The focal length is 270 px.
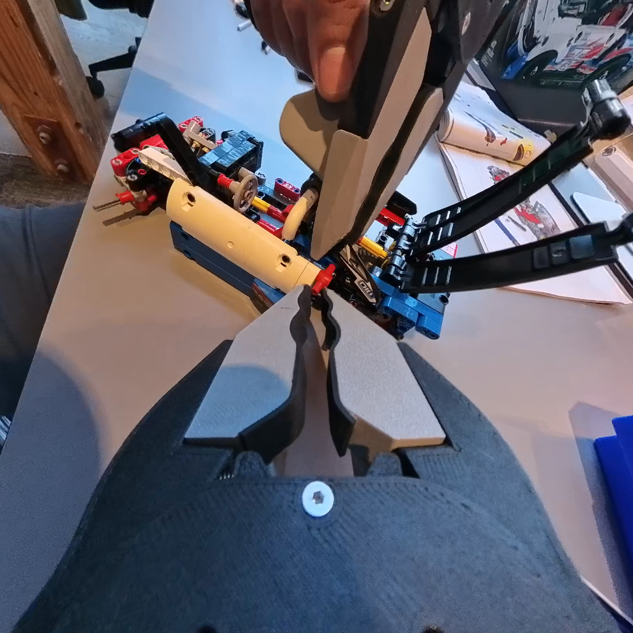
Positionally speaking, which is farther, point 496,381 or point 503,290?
point 503,290

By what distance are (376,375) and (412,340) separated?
13.9 centimetres

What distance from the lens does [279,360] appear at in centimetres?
8.7

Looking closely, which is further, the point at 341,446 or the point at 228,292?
the point at 228,292

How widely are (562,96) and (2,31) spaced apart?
1.224m

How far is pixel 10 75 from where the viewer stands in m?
0.699

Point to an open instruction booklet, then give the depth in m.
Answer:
(486, 161), 0.390 m

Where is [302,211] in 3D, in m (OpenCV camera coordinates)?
(-0.008, -0.059, 0.149)

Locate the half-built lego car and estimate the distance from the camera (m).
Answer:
(236, 236), 0.149 m

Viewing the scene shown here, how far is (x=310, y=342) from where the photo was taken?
18.3 cm

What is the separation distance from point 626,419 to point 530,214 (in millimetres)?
276

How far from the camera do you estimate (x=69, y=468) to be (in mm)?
120

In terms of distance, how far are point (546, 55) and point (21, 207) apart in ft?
4.719

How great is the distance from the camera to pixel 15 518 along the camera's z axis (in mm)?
109

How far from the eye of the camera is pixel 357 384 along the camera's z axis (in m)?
0.079

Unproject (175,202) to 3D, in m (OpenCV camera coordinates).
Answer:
(-0.080, -0.065, 0.151)

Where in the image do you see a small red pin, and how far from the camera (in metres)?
[323, 274], 0.148 metres

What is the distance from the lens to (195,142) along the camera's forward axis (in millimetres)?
177

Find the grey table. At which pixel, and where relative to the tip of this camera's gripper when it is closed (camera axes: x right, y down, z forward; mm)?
(137,342), offset (-102, 29, -1)

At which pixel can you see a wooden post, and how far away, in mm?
(44, 85), 726 mm

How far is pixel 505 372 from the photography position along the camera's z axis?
221 mm
